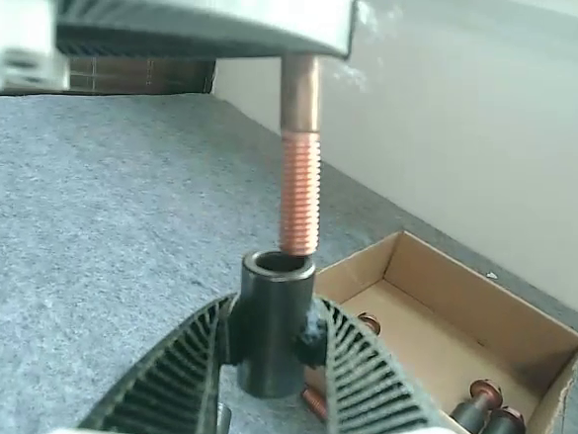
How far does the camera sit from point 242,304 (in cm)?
11.0

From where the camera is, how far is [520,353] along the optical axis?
33.1 centimetres

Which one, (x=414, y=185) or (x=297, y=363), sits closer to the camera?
(x=297, y=363)

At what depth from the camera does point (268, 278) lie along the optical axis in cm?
10.3

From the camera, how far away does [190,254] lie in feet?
1.243

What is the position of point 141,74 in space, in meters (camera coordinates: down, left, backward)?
(-0.225, 0.233, -0.716)

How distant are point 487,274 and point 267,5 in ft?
1.429

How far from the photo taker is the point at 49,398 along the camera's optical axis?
241 mm

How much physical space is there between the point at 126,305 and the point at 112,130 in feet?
1.077

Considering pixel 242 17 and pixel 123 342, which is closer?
pixel 242 17

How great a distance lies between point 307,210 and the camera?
0.347ft

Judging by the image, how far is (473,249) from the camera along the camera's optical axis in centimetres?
49.7

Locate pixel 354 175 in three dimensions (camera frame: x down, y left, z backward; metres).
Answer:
(-0.056, -0.089, -0.602)

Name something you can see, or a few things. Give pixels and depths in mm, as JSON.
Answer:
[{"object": "upright black sleeve", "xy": [274, 323], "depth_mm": 106}]

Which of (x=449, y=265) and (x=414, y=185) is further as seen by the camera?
(x=414, y=185)

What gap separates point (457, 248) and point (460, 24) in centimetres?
23.7

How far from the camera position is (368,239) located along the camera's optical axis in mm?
466

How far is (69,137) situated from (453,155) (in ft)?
1.440
